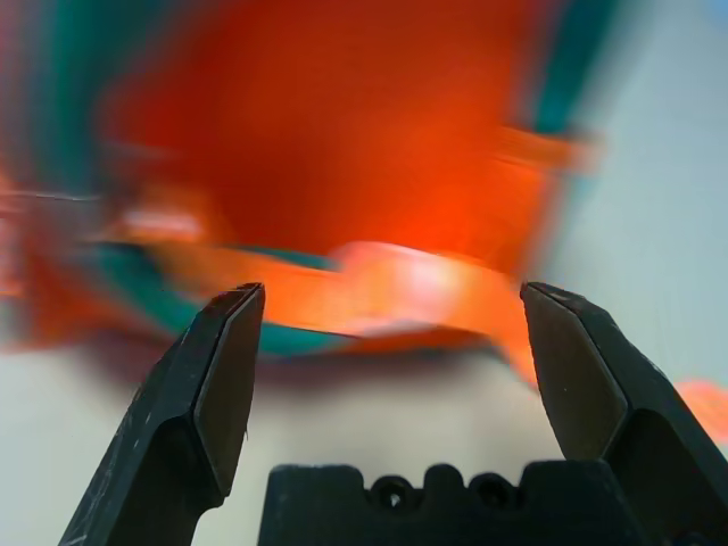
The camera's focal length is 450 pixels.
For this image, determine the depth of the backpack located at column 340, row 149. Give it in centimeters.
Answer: It's 19.2 centimeters away.
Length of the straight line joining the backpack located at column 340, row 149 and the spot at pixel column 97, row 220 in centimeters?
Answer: 10.8 centimeters
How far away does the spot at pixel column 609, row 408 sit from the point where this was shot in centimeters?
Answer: The depth is 8.2 centimeters.
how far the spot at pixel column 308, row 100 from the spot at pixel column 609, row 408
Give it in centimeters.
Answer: The distance is about 15.7 centimeters.
